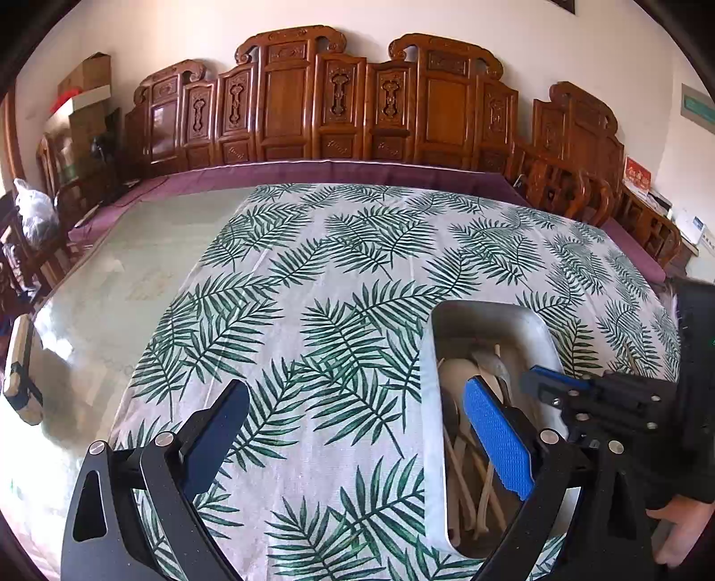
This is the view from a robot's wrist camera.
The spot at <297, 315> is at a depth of 28.9 cm.
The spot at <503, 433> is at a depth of 7.7 cm.
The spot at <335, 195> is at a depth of 51.0 cm.
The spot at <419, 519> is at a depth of 15.2 cm.
